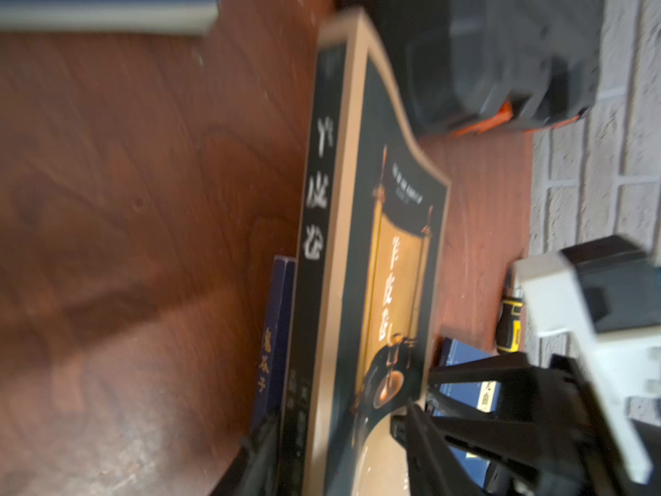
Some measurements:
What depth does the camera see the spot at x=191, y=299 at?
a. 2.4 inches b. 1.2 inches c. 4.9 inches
c.
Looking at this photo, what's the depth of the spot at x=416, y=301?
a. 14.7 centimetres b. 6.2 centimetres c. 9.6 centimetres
a.
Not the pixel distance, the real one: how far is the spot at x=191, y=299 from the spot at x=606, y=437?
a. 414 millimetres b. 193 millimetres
b.
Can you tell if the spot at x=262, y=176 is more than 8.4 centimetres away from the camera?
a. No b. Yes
b.
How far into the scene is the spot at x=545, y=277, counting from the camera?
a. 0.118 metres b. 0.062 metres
a.
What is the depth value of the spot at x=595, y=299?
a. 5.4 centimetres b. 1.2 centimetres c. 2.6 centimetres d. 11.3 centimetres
d.
